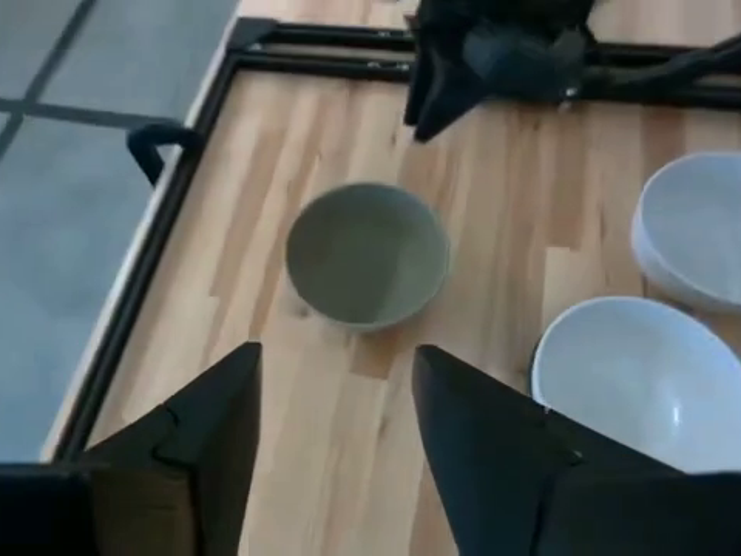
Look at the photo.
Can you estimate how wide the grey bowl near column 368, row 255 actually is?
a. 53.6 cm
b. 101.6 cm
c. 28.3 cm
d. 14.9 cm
d
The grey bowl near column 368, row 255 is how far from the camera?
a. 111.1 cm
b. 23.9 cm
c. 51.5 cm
c
